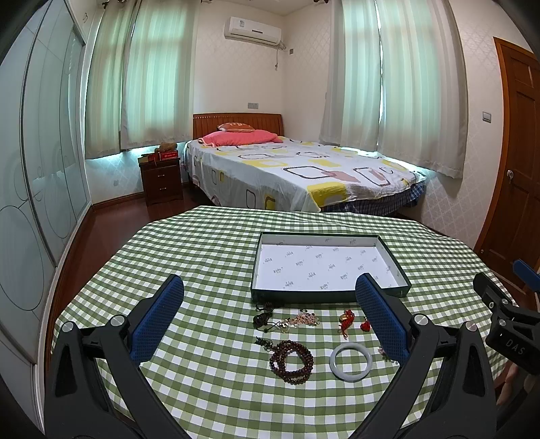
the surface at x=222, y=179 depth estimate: 1.42 metres
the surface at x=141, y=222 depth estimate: 1.72 metres
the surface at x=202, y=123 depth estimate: 2.34 metres
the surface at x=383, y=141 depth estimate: 1.71 metres
